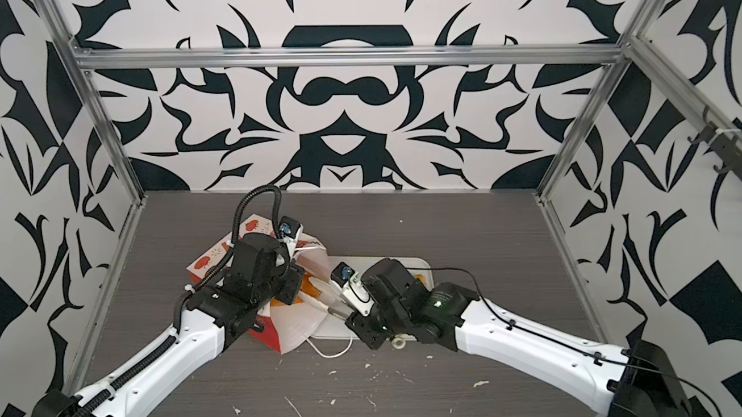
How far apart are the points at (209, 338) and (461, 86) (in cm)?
83.5
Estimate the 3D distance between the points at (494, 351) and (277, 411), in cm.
48.2
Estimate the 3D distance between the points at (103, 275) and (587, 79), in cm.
127.7
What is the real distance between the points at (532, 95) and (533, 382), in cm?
78.6
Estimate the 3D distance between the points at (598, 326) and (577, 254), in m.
0.214
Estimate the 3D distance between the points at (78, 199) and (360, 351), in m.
0.738
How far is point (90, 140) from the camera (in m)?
1.046
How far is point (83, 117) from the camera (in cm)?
103.8
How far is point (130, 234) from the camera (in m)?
1.184
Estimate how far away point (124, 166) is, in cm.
117.2
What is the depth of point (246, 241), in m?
0.627
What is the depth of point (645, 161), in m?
0.900
